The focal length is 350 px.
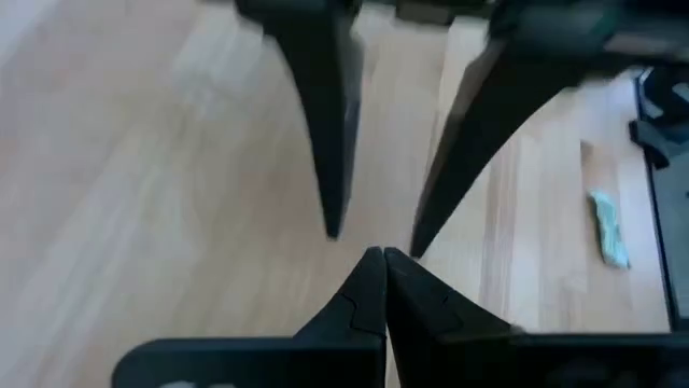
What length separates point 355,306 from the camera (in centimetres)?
6.8

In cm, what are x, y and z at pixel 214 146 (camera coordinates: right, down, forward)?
(-5.7, -2.2, 15.0)

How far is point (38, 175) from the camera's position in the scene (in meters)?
0.12

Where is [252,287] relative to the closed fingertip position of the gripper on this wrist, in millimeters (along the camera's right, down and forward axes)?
(-48, 17, 29)

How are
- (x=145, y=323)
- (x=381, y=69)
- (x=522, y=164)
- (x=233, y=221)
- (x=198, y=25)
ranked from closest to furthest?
(x=145, y=323), (x=233, y=221), (x=198, y=25), (x=381, y=69), (x=522, y=164)

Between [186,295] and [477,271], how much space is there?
14.5cm

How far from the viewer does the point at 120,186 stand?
130mm

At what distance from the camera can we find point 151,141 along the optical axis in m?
0.14

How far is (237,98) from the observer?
16.2 cm

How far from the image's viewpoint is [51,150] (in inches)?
4.87

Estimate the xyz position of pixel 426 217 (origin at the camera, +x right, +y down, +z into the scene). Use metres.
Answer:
(0.025, 0.006, 0.108)

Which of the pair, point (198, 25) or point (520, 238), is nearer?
point (198, 25)

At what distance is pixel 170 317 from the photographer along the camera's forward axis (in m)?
0.12

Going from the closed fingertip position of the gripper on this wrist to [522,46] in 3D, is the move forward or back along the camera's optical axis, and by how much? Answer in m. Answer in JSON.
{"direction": "back", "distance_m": 0.033}

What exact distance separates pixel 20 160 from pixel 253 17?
0.330 ft

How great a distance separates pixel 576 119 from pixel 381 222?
0.735ft

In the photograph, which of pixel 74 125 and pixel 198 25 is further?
pixel 198 25

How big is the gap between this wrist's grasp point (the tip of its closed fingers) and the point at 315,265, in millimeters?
50

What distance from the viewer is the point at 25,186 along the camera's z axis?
4.62 inches

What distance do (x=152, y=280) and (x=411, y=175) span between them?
0.13m

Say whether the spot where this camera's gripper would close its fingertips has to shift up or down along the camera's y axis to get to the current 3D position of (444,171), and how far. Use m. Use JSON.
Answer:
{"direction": "up", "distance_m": 0.026}

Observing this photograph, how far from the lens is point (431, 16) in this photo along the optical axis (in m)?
0.10

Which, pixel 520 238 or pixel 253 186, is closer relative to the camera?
pixel 253 186

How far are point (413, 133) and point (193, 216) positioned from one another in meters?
0.13

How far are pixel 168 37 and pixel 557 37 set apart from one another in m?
0.15

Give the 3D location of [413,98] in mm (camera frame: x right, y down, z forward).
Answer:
(41, -60, 213)

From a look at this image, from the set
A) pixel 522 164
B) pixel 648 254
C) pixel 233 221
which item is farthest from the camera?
pixel 648 254
